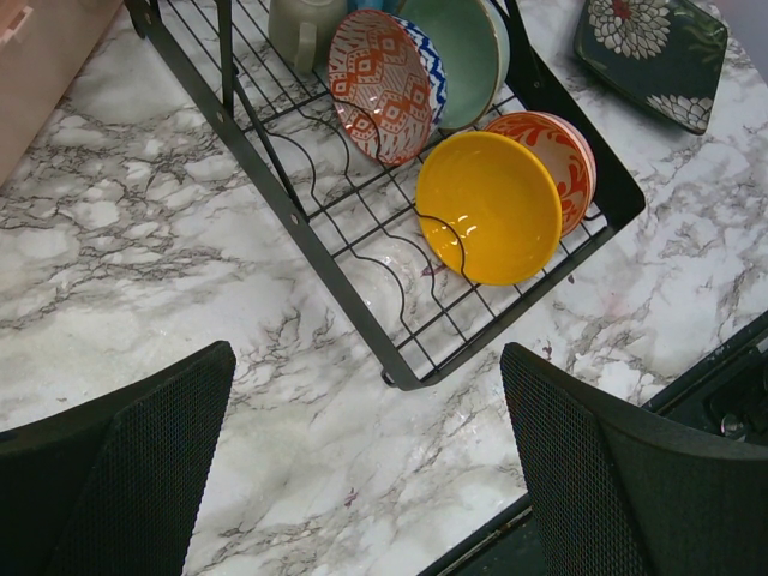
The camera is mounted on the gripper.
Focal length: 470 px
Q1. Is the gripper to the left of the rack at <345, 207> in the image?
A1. No.

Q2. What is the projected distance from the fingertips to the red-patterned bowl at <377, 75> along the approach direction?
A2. 32.4 centimetres.

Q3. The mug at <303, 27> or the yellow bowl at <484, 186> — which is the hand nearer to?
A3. The yellow bowl.

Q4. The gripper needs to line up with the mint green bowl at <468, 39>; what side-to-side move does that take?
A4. 7.3 centimetres to the right.

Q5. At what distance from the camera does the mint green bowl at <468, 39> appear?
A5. 37.9 centimetres.

